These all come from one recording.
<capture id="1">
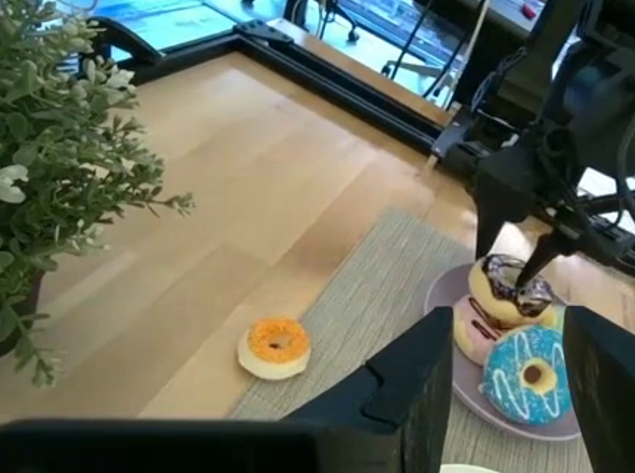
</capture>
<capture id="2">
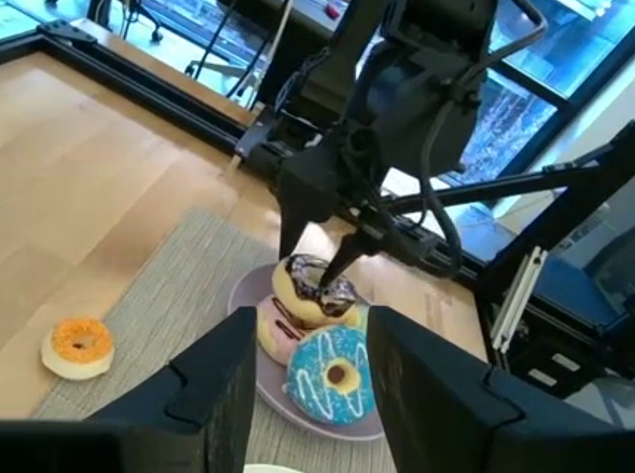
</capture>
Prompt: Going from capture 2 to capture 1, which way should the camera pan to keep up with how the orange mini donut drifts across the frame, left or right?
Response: right

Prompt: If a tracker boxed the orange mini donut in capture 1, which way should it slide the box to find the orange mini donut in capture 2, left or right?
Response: left

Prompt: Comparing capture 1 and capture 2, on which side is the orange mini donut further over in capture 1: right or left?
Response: right

